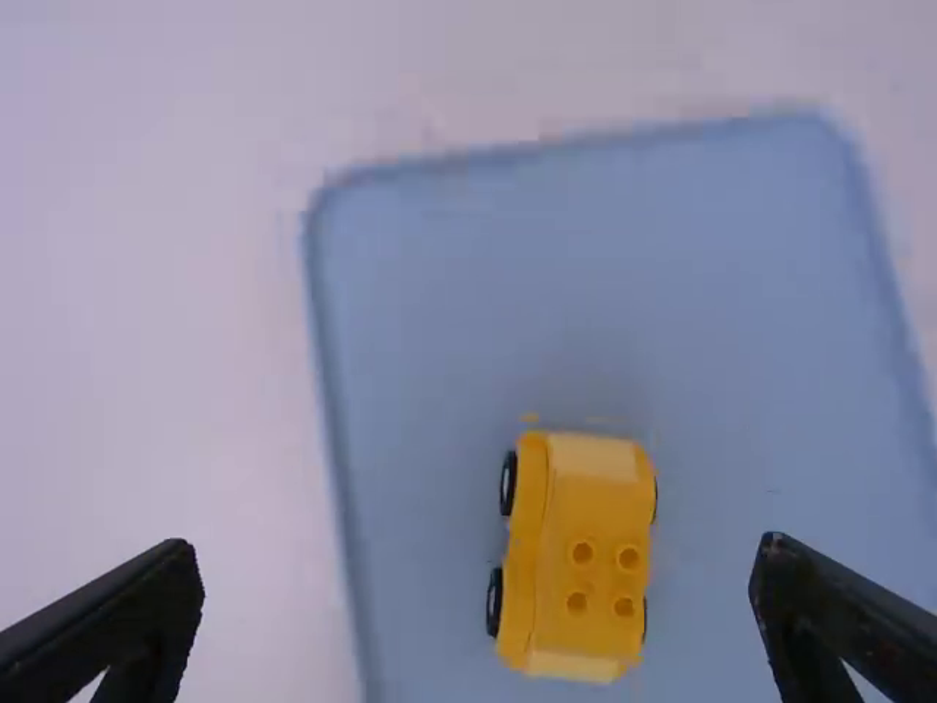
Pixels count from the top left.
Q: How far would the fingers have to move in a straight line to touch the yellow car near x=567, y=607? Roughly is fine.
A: roughly 11 centimetres
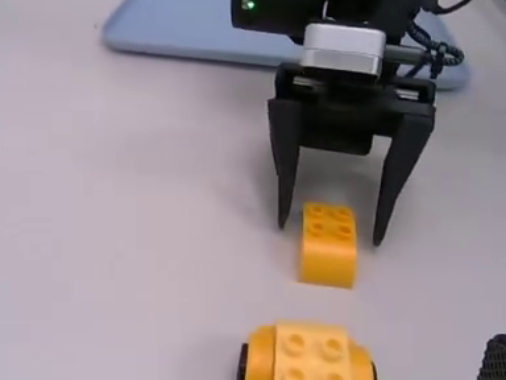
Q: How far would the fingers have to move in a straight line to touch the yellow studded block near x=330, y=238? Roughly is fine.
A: roughly 21 centimetres
